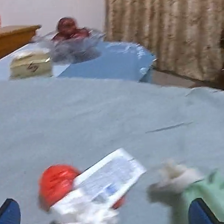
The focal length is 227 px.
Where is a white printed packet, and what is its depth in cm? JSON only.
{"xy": [110, 179], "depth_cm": 25.1}
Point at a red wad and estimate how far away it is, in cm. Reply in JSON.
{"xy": [56, 182], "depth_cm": 22.7}
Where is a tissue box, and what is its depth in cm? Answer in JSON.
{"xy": [31, 66], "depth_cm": 57.1}
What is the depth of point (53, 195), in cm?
22.3
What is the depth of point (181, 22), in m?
1.89
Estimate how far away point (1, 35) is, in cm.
116.1
